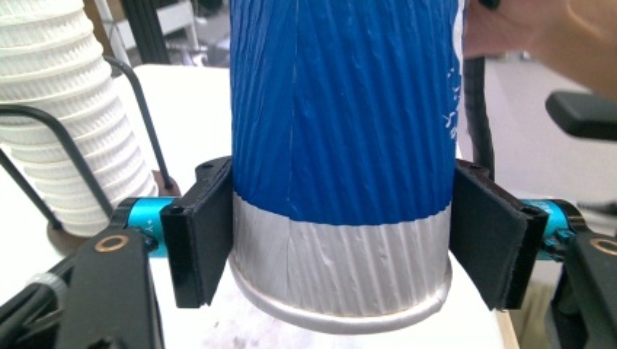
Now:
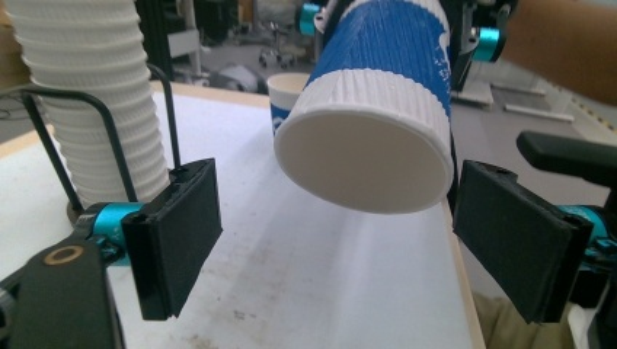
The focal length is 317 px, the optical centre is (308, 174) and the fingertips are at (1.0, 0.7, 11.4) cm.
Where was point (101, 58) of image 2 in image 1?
[38, 61]
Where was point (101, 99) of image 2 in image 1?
[49, 111]
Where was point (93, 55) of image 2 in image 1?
[28, 59]
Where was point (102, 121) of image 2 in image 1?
[55, 136]
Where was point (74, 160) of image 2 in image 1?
[39, 181]
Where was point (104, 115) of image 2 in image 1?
[55, 130]
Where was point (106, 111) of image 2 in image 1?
[58, 124]
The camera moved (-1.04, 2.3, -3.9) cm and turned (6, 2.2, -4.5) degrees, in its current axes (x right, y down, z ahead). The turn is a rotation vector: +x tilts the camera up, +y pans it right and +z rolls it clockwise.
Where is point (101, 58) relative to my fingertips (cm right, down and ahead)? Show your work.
Match in image 1: (38, 61)
Lens distortion: small
Without the rotation = (38, 61) rotated by (-6, -2.2, 4.5) degrees = (35, 73)
Disparity in x = 35 - 101 = -66 px
Pixels from centre = 35 - 308 = -273 px
Depth = (focal length × move right - pixels from centre × move ahead) / disparity = (317 × (-1.04) - (-273) × (-3.9)) / (-66) = (-329.68 - 1064.7) / (-66) = -1394.38 / (-66) = 21.1 cm
Right of the camera ≈ -14.0 cm
Down from the camera ≈ -7.8 cm
From the fingertips = (right, down, depth) - fingertips = (-14.0, -7.8, 21.1) - (1.0, 0.7, 11.4) = (-15.0, -8.5, 9.7) cm
Is that point where the fingertips would close? no
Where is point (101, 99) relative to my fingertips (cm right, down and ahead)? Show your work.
Match in image 1: (49, 111)
Lens distortion: small
Without the rotation = (49, 111) rotated by (-6, -2.2, 4.5) degrees = (38, 123)
Disparity in x = 38 - 101 = -63 px
Pixels from centre = 38 - 308 = -270 px
Depth = (focal length × move right - pixels from centre × move ahead) / disparity = (317 × (-1.04) - (-270) × (-3.9)) / (-63) = (-329.68 - 1053) / (-63) = -1382.68 / (-63) = 21.9 cm
Right of the camera ≈ -14.5 cm
Down from the camera ≈ -5.2 cm
From the fingertips = (right, down, depth) - fingertips = (-14.5, -5.2, 21.9) - (1.0, 0.7, 11.4) = (-15.5, -5.9, 10.5) cm
Is that point where the fingertips would close? no
